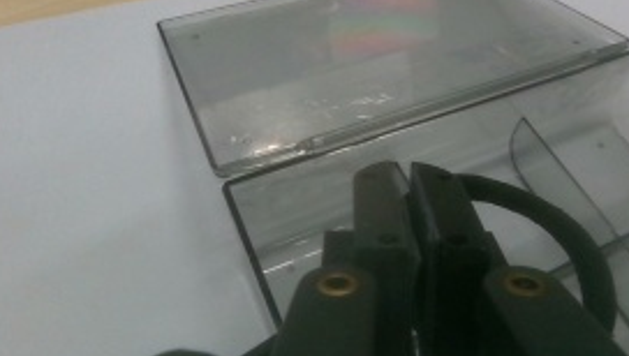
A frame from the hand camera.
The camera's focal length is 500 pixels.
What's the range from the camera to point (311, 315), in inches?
Looks like 2.6 inches.
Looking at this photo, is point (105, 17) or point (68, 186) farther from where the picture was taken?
The farther one is point (105, 17).
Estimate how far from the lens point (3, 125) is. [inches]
8.7 inches.
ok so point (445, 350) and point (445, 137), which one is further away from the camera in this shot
Point (445, 137) is farther.
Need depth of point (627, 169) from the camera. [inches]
About 8.4 inches.
